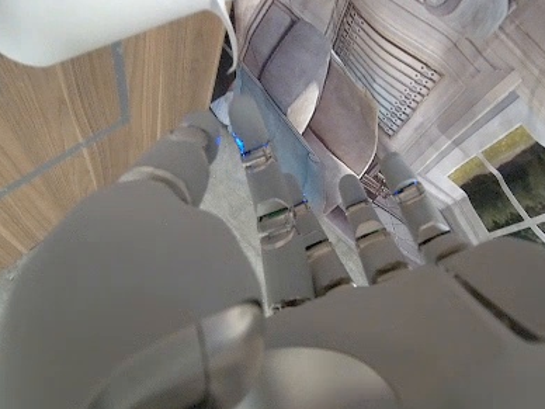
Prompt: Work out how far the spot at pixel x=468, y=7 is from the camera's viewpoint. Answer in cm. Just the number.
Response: 40.3

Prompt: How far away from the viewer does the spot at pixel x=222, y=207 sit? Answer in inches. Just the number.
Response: 34.0

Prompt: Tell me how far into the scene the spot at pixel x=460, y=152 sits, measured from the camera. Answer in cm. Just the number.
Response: 51.7

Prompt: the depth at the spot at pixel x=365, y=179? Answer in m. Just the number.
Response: 0.704

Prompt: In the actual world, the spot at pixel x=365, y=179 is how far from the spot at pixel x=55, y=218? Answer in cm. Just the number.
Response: 66.5

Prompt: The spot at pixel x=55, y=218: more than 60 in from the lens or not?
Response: no

